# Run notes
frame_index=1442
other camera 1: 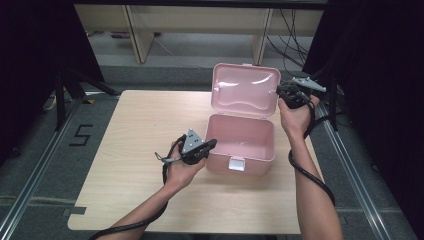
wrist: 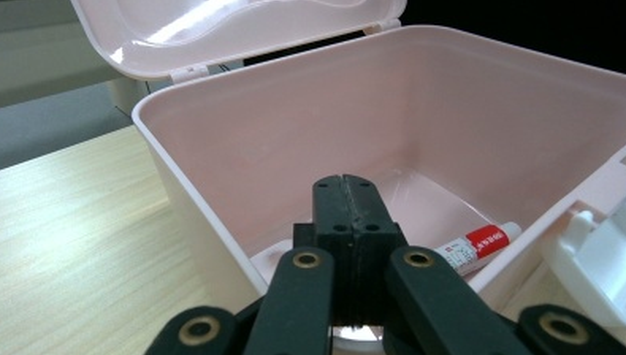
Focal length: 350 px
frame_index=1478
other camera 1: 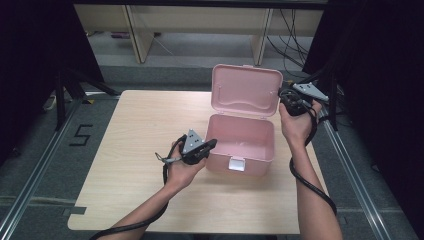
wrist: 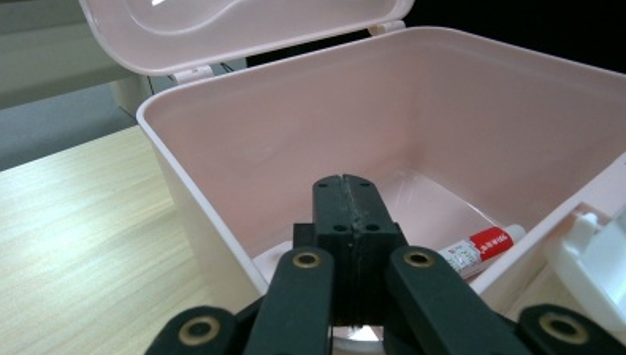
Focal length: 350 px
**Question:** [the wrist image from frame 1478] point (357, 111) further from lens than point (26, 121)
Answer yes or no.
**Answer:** No.

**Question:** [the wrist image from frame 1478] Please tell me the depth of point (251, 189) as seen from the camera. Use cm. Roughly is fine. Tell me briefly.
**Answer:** Depth: 24cm.

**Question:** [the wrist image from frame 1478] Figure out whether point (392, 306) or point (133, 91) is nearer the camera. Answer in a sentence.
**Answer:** Point (392, 306) is the nearer one.

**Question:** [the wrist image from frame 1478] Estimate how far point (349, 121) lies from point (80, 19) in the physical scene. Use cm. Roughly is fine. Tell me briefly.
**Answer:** Roughly 137cm in a straight line.

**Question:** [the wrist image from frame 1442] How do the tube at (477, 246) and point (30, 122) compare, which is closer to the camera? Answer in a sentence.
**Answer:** The tube at (477, 246) is closer to the camera.

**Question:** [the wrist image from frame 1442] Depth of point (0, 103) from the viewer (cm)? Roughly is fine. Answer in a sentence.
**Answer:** I'd say 118cm.

